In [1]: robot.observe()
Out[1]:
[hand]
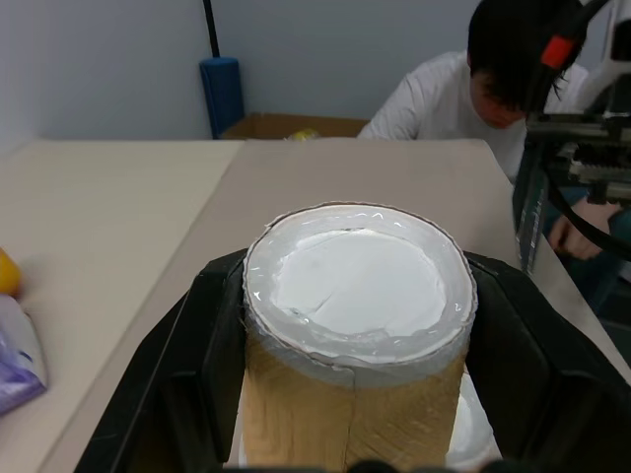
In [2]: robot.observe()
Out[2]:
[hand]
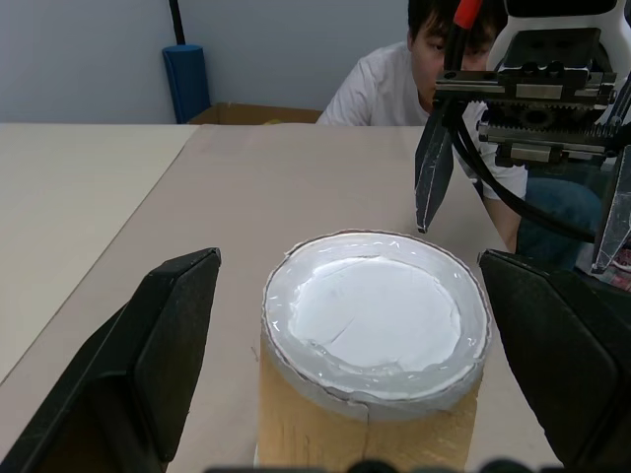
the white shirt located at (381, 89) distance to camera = 863 millimeters
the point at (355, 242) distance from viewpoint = 103 millimeters
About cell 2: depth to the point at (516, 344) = 83 millimeters
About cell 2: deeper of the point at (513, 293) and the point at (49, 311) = The point at (49, 311)
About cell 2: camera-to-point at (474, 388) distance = 80 millimeters
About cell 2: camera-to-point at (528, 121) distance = 185 millimeters
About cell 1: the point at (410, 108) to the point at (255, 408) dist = 865 millimeters
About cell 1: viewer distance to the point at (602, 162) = 173 millimeters
